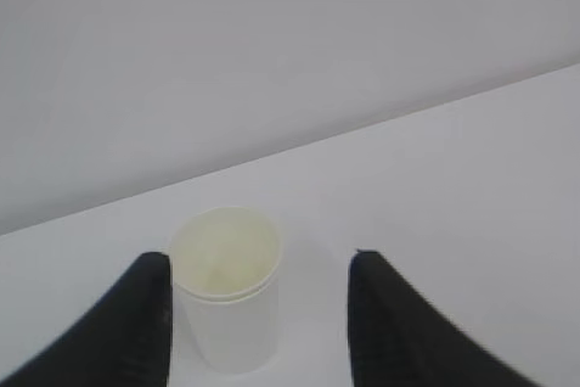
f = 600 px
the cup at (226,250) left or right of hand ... left
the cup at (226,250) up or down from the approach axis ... down
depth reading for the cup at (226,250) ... 38 cm
